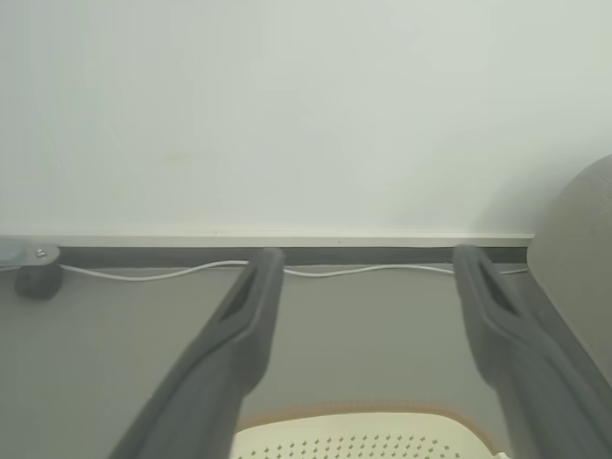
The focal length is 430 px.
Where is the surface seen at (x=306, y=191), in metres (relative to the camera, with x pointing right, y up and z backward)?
(0.003, 0.064, -0.727)

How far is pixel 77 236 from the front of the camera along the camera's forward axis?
747mm

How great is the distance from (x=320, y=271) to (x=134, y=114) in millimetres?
398

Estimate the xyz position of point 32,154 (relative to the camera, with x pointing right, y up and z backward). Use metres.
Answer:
(-0.380, 0.106, -0.658)

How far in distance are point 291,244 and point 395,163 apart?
234mm

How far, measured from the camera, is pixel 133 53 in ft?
1.88

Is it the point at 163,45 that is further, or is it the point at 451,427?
the point at 163,45

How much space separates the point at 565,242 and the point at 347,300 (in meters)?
0.37

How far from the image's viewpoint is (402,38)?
0.57m

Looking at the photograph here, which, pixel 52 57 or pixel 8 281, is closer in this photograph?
pixel 52 57

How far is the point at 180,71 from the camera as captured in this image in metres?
0.59

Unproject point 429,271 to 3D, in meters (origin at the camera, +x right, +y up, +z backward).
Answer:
(0.248, -0.083, -0.830)

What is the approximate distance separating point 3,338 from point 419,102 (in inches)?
27.38

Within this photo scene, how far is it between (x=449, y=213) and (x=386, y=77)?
30.0 centimetres

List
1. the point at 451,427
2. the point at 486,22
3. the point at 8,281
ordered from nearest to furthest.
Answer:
1. the point at 451,427
2. the point at 486,22
3. the point at 8,281

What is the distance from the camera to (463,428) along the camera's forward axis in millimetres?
415

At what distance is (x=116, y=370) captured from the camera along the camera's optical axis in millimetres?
635

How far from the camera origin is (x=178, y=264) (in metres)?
0.80

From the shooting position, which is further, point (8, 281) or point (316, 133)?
point (8, 281)

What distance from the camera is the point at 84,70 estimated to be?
58.5 centimetres

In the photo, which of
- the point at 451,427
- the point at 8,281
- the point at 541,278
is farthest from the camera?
the point at 8,281

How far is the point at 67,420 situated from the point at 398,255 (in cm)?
57.1

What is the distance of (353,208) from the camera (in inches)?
29.76
